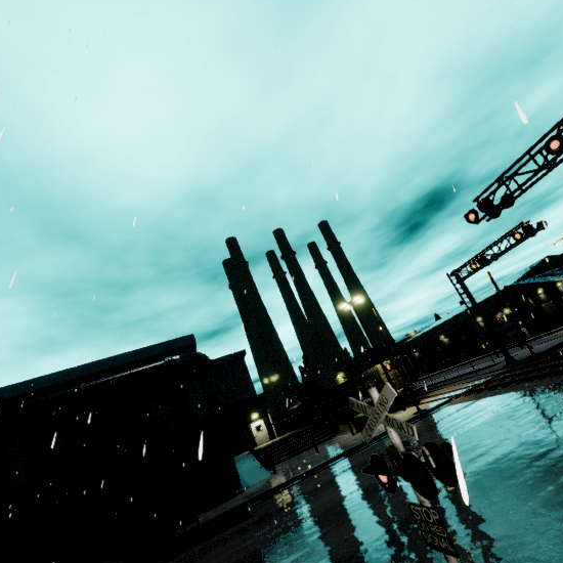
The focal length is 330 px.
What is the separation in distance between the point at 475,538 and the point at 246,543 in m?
8.09

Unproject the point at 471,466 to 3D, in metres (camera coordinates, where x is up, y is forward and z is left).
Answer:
(-5.39, 8.99, -5.47)

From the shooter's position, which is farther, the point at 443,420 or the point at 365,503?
the point at 443,420

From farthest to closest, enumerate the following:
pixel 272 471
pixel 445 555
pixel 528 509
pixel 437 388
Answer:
pixel 437 388
pixel 272 471
pixel 528 509
pixel 445 555

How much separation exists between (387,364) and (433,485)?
2125 cm

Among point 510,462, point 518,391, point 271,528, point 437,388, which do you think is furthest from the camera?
point 437,388

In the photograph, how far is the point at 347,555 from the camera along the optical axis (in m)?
6.91

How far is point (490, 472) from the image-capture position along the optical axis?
8045mm

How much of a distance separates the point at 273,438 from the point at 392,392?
35.5m

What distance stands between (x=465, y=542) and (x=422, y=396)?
26.8m

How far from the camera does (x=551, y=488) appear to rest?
614 centimetres

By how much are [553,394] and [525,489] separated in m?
8.69

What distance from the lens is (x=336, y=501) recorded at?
11.0m

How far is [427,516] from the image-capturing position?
3.07 m

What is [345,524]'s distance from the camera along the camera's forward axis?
28.3 feet

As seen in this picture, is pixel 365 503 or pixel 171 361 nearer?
pixel 365 503

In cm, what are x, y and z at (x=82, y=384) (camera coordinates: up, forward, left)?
(-640, 1973, 1202)

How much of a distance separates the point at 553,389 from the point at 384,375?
1530cm

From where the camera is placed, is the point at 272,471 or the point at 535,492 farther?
the point at 272,471

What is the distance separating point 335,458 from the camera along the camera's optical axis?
17.9 m

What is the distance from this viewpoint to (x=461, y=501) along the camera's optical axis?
720cm

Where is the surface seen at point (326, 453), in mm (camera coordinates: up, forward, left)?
(-11240, 20313, -2872)

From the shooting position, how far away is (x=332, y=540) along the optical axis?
26.1 feet
